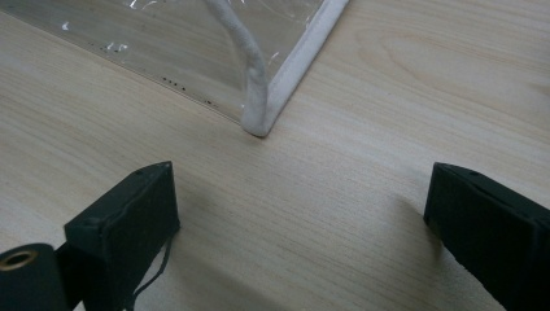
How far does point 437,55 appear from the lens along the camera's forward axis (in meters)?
0.139

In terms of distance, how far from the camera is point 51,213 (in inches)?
4.07

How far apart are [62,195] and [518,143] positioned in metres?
0.183

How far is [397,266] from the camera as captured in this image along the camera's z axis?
0.094m

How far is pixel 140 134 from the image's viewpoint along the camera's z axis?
119mm

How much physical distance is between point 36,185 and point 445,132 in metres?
0.166

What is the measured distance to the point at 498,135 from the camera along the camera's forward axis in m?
0.117

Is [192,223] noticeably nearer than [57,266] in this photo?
No

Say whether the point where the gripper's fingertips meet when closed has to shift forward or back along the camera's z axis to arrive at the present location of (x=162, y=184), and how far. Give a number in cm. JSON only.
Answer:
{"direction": "back", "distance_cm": 3.5}

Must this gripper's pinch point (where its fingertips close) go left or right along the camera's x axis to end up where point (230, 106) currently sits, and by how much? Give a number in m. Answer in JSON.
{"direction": "left", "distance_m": 0.028}

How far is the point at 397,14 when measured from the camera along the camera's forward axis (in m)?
0.153

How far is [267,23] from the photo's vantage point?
0.151 metres

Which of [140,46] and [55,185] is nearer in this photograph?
[55,185]

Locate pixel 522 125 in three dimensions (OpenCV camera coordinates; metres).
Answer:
(0.106, -0.013, 0.120)

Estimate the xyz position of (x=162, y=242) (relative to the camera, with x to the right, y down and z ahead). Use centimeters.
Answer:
(-3.1, 2.4, 7.9)

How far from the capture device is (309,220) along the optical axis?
0.102m

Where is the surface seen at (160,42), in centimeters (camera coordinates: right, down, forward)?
(-5.9, -5.9, 14.5)

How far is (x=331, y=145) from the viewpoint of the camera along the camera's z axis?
0.380 feet

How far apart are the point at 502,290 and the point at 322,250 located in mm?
49

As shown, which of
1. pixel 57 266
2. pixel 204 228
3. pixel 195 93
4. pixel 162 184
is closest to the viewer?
pixel 57 266

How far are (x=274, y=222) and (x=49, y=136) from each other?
10.2 cm

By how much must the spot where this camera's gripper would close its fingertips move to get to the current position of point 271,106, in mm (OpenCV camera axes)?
(-10, -30, 12)

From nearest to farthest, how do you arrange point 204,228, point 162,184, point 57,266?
point 57,266
point 162,184
point 204,228

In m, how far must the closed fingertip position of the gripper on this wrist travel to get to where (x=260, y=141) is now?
0.021

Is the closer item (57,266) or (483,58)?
(57,266)

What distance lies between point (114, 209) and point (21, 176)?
0.269 feet
